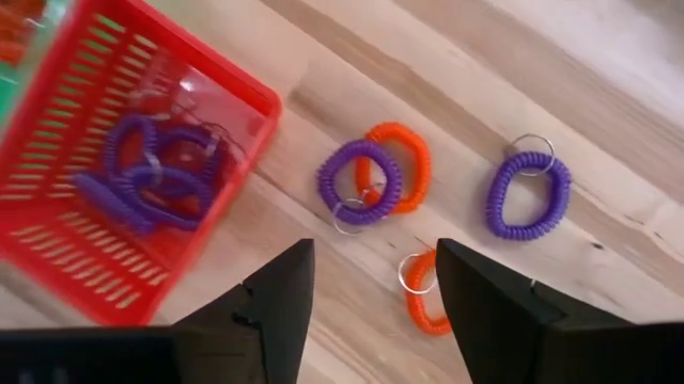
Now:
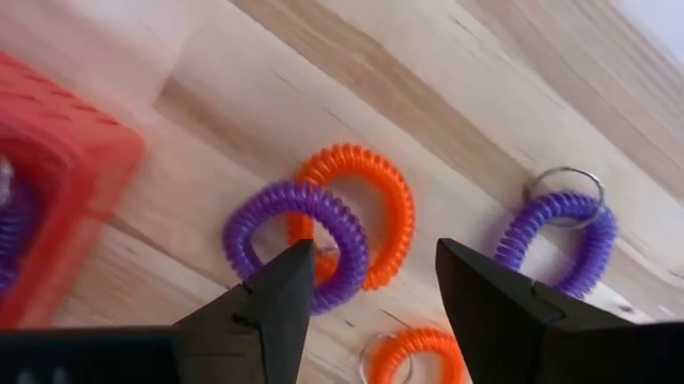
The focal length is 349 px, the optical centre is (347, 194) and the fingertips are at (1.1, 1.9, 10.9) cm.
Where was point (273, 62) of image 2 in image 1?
[351, 80]
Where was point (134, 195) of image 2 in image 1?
[268, 153]
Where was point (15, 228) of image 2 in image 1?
[212, 169]
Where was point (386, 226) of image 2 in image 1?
[414, 173]
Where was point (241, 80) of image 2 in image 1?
[333, 90]
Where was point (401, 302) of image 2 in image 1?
[425, 229]
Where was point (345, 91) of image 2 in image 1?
[390, 94]
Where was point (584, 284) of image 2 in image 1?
[554, 217]
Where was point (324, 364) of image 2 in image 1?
[374, 276]
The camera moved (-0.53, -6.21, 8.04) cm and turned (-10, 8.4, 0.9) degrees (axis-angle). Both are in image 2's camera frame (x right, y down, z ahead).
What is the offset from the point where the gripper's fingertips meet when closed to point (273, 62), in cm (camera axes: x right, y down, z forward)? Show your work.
Match in image 1: (351, 80)
Lens distortion: small
With the camera's turn undone = (351, 80) rotated by (10, -8.4, -0.9) degrees = (295, 6)
Parallax in y = 6 - 62 = -56 px
Pixels from centre = 6 - 194 = -188 px
Depth = (focal length · move down - pixels from centre · move ahead) / parallax = (349 · (-6.21) - (-188) · 8.04) / (-56) = (-2167.29 - (-1511.52)) / (-56) = -655.77 / (-56) = 11.7 cm
Right of the camera = (x - centre x) · depth / focal length = (273 - 347) · 11.7 / 349 = -2.5 cm
Down from the camera = (y - centre y) · depth / focal length = (62 - 194) · 11.7 / 349 = -4.4 cm
From the fingertips = (right, down, depth) - fingertips = (-2.5, -4.4, 11.7) - (1.1, 1.9, 10.9) = (-3.6, -6.3, 0.8) cm
Between the fingers? no
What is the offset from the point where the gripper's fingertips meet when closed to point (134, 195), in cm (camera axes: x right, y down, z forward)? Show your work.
Match in image 1: (268, 153)
Lens distortion: small
With the camera's turn undone = (268, 153) rotated by (10, -8.4, -0.9) degrees = (206, 87)
Parallax in y = 87 - 195 = -108 px
Pixels from centre = 87 - 194 = -107 px
Depth = (focal length · move down - pixels from centre · move ahead) / parallax = (349 · (-6.21) - (-107) · 8.04) / (-108) = (-2167.29 - (-860.28)) / (-108) = -1307.01 / (-108) = 12.1 cm
Right of the camera = (x - centre x) · depth / focal length = (134 - 347) · 12.1 / 349 = -7.4 cm
Down from the camera = (y - centre y) · depth / focal length = (195 - 194) · 12.1 / 349 = 0.0 cm
From the fingertips = (right, down, depth) - fingertips = (-7.4, 0.0, 12.1) - (1.1, 1.9, 10.9) = (-8.5, -1.9, 1.2) cm
Between the fingers? no
